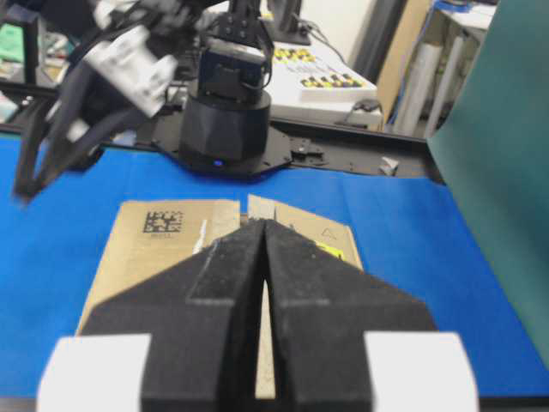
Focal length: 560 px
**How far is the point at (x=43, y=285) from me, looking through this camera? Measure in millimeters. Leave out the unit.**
527

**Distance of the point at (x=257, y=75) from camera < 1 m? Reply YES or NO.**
YES

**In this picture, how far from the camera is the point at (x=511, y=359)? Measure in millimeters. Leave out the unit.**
561

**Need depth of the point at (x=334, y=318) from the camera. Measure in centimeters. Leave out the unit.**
7.1

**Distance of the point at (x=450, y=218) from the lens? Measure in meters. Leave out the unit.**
0.792

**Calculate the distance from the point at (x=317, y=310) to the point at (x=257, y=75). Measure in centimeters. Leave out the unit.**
67.3

